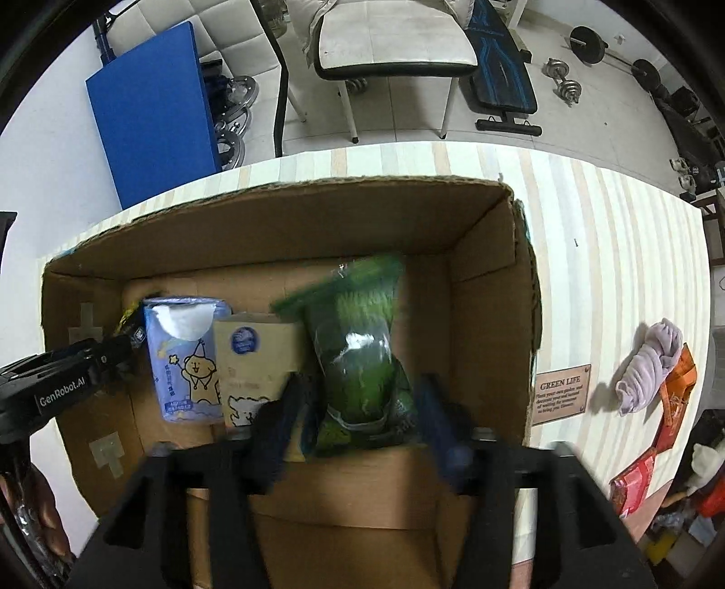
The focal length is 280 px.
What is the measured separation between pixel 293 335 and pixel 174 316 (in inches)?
3.76

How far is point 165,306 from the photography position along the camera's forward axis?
16.2 cm

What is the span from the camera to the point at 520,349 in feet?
0.300

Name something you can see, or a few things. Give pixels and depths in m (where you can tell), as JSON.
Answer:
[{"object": "blue tissue pack", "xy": [183, 358], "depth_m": 0.171}, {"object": "tan tissue pack", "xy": [253, 362], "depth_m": 0.152}, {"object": "cardboard box", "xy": [494, 290], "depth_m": 0.113}, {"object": "purple cloth", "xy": [648, 367]}, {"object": "green bag", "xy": [362, 362], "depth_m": 0.141}, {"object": "striped bench", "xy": [611, 253]}]

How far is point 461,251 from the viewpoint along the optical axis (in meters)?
0.150

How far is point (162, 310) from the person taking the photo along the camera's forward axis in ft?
0.529

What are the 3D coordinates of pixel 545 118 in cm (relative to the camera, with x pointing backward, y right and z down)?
(-80.2, 81.2, -83.0)

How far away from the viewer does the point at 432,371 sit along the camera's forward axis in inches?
7.19

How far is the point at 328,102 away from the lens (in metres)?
0.868

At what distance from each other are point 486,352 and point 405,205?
0.255 ft

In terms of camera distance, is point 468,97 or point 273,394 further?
point 468,97

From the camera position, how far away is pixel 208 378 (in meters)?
0.174

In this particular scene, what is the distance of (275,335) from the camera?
0.494 feet

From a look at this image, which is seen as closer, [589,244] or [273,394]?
[273,394]

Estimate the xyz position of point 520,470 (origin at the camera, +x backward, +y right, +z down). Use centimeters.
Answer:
(-6.2, 4.7, 4.8)

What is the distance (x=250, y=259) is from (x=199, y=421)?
12.9cm

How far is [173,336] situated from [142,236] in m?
0.086

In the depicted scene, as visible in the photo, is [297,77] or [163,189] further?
[297,77]
